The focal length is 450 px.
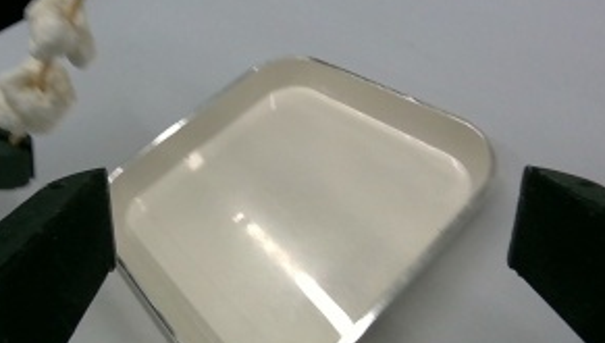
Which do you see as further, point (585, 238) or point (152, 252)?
point (152, 252)

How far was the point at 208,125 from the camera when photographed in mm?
258

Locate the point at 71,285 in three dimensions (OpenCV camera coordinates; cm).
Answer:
(-3.8, 1.9, 7.3)

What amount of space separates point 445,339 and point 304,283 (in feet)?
0.183

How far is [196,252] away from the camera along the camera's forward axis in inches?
8.21

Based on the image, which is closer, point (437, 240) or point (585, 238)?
point (585, 238)

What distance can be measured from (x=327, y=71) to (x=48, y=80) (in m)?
0.150

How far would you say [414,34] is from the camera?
0.941ft

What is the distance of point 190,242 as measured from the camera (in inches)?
8.41

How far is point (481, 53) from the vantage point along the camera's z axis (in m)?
0.261

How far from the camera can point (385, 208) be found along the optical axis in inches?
8.00

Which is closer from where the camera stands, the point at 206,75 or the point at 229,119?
the point at 229,119

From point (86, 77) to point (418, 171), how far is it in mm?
272

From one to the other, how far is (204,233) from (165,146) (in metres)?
0.060

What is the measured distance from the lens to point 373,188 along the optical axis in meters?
0.212

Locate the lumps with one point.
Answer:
(55,38)

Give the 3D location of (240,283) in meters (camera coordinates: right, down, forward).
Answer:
(-0.027, 0.048, 0.193)

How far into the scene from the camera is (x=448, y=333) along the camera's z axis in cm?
16.6
